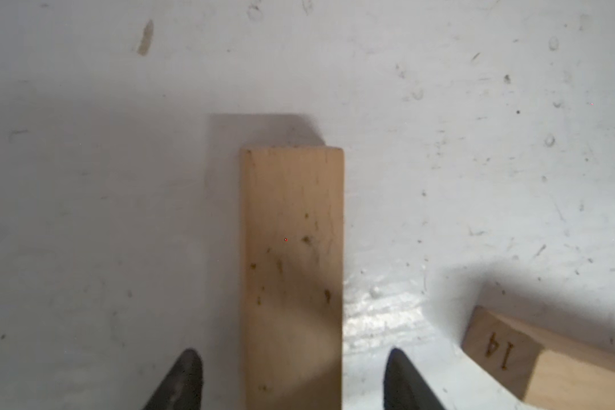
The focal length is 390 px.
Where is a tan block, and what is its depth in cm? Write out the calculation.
Position in the image: (290, 265)
Edge pixels: (239, 309), (343, 309)
Span in the image = 343 - 239 = 104 px
Physical span ≈ 2.6 cm
Depth = focal length * physical span / span in the image = 390 * 2.6 / 104 = 9.8 cm
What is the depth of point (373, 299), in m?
0.114
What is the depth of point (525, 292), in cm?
12.4
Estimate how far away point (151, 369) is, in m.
0.102
